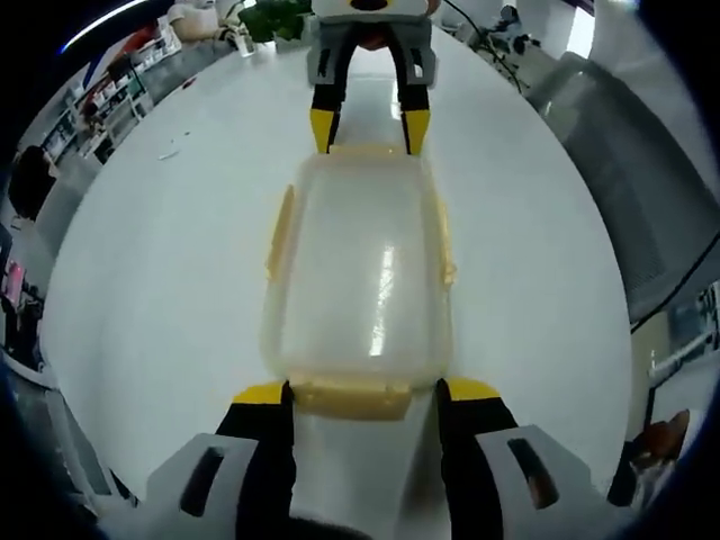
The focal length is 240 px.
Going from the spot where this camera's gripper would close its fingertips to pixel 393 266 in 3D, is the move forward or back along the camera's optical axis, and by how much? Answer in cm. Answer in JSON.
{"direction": "forward", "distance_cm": 2.0}

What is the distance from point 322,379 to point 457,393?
6.7cm

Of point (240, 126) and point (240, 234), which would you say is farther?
point (240, 126)

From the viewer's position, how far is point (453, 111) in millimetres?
244

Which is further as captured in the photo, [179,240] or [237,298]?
[179,240]

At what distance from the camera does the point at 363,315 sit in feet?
0.434

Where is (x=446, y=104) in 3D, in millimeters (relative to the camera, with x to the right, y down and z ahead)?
(109, -227, 254)

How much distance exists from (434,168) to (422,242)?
3.50 inches

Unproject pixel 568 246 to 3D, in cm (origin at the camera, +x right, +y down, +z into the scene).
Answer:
(18.4, -2.2, 15.8)

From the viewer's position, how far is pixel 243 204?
18.8 cm

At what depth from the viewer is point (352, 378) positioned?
0.116 m

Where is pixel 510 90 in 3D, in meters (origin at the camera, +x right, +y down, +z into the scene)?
(0.286, -0.358, 0.304)

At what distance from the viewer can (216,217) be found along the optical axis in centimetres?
18.5

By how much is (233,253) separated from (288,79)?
384 millimetres

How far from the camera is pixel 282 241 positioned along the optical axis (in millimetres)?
158

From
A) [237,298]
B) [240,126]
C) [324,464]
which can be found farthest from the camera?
[240,126]

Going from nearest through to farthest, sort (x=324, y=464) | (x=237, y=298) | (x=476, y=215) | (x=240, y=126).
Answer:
(x=324, y=464)
(x=237, y=298)
(x=476, y=215)
(x=240, y=126)

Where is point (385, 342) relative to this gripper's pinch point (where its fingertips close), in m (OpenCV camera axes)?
(0.013, -0.011, 0.002)

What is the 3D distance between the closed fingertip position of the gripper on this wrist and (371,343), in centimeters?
1.2

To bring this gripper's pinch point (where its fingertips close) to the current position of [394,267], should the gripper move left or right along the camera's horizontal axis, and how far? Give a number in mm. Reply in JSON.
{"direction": "right", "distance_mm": 20}

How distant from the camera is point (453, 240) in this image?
6.43 inches

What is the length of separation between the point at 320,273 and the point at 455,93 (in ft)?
1.120

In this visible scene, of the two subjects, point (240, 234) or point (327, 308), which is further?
point (240, 234)

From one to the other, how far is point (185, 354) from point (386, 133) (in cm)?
27.5

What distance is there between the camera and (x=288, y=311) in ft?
0.459

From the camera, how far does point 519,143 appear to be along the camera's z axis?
218mm

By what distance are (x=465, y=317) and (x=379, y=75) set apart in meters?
0.395
